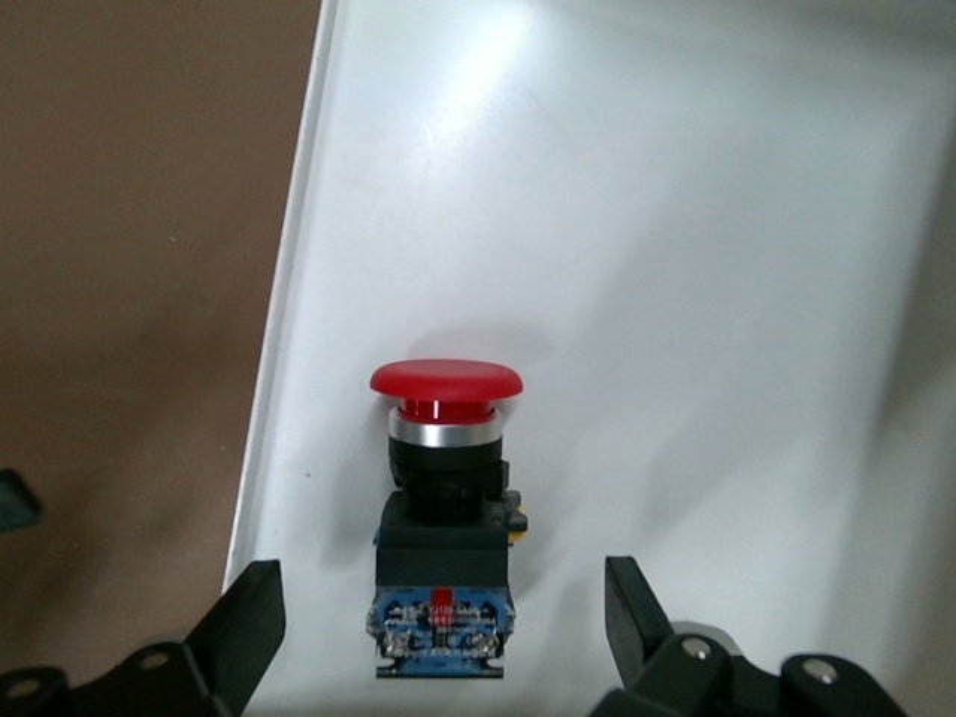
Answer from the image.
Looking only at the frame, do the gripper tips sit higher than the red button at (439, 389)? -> No.
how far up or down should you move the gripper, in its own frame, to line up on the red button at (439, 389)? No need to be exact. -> 5 cm up.
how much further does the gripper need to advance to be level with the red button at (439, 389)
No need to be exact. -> Approximately 4 cm.
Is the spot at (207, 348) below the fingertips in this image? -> No.
